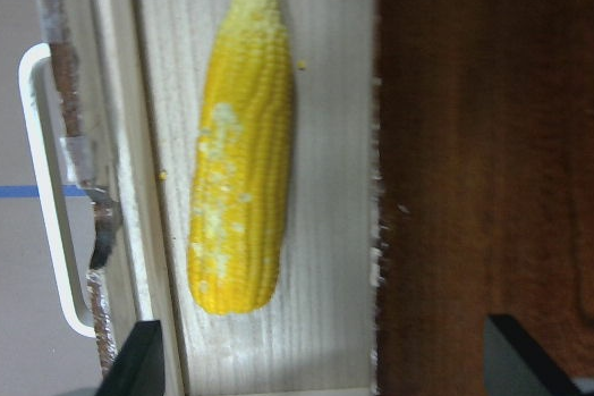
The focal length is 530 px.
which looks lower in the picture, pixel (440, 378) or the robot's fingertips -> Pixel (440, 378) is lower in the picture.
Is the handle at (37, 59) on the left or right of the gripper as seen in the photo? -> Left!
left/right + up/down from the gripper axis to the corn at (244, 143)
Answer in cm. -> Move the gripper 3.0 centimetres left and 4.4 centimetres up.
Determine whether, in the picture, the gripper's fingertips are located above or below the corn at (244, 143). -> In the picture, the gripper's fingertips are below the corn at (244, 143).
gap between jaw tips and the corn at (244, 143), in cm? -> My estimate: 12.0 centimetres.
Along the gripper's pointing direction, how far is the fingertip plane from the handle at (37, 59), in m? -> The handle at (37, 59): 0.118 metres.
